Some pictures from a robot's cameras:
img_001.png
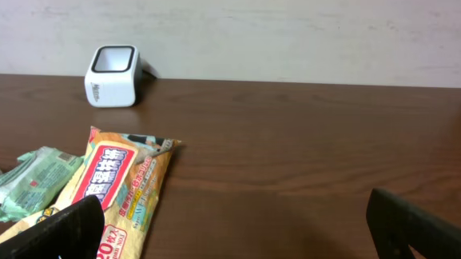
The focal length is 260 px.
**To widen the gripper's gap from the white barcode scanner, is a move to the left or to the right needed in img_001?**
right

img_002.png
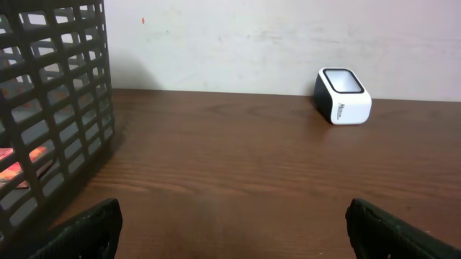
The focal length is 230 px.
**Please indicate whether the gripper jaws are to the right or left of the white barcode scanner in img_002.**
left

